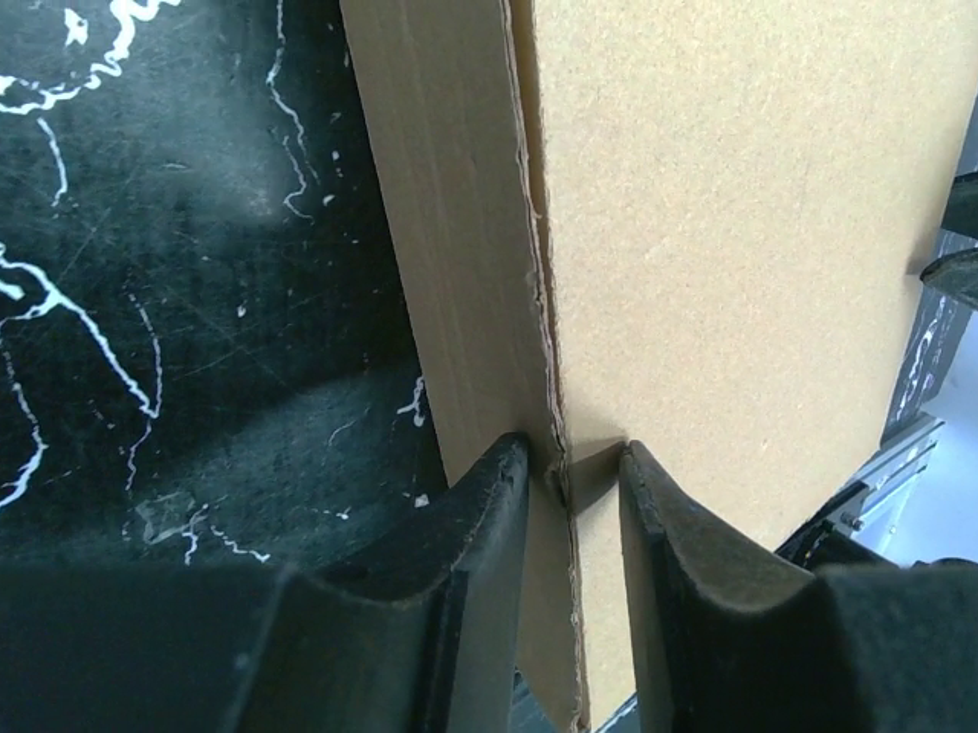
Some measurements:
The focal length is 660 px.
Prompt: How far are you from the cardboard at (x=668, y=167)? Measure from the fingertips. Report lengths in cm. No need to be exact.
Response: Roughly 7 centimeters

